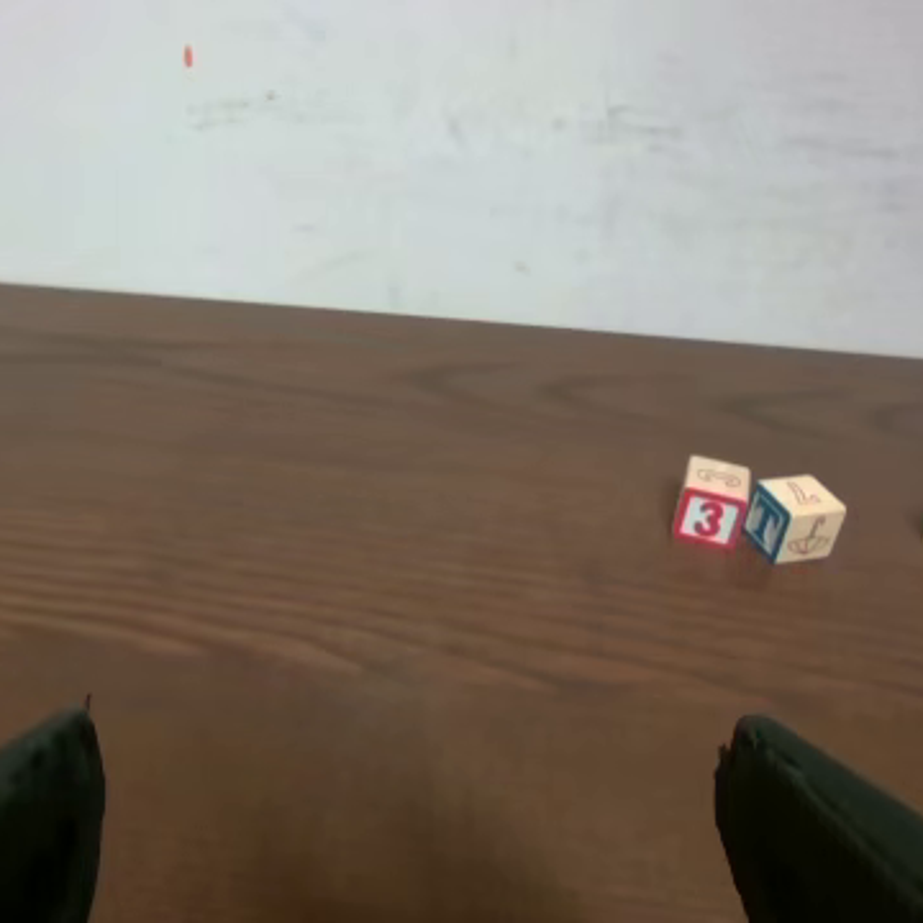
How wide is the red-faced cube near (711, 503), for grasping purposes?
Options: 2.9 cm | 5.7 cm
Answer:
2.9 cm
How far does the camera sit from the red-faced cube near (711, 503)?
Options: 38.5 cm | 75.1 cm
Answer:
38.5 cm
